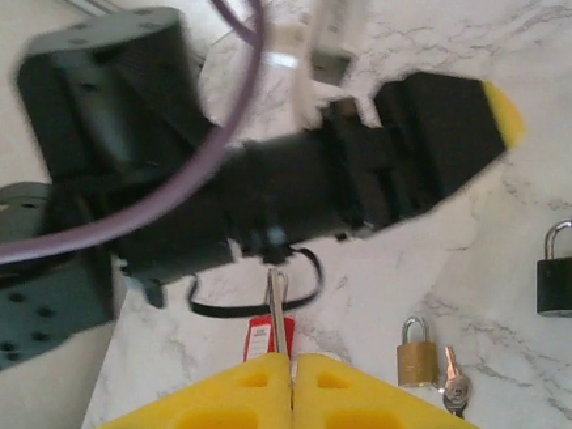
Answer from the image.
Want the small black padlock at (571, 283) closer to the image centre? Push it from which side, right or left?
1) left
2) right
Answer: 2
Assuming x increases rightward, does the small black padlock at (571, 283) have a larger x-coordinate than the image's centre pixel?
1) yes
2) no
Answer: 1
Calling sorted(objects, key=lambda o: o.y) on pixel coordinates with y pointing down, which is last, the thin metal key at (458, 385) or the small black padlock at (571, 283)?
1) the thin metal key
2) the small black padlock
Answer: 1
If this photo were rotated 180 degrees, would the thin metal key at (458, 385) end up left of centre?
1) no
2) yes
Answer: 2
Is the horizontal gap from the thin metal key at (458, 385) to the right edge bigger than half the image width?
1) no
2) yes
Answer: 1
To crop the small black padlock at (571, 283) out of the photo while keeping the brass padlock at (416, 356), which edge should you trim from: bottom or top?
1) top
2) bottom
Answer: 1
